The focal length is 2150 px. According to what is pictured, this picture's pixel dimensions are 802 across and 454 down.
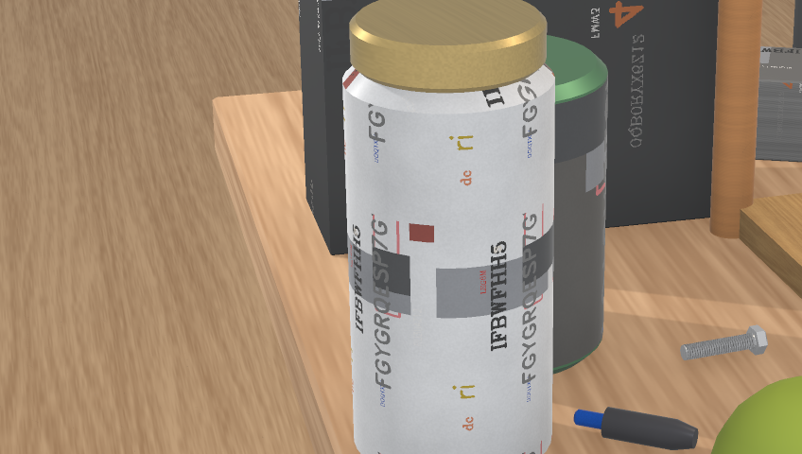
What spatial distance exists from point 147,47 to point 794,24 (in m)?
2.968

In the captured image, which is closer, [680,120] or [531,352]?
[531,352]

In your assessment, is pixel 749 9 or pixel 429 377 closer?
pixel 429 377

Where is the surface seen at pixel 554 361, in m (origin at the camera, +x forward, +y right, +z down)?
(0.769, 0.055, 0.048)

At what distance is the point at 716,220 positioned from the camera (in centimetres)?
88.7

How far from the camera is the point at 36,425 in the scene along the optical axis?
2.581 m

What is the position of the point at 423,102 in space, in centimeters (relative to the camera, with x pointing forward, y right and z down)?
(64.6, 0.7, -3.7)

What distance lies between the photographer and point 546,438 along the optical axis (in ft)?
2.327

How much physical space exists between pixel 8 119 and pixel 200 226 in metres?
0.596

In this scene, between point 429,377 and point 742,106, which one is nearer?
point 429,377

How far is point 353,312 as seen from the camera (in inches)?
27.37

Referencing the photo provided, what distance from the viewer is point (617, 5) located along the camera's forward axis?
861mm

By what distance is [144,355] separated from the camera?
9.023 feet

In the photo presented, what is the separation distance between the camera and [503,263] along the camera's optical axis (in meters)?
0.667

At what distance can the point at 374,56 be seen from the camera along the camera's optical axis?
65.0cm

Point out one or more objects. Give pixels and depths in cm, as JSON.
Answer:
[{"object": "bolt", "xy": [727, 344], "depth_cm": 78.2}, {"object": "jar", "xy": [450, 227], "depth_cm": 65.8}]

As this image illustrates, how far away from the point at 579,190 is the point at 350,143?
11.2 centimetres

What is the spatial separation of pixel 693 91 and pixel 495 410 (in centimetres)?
24.5
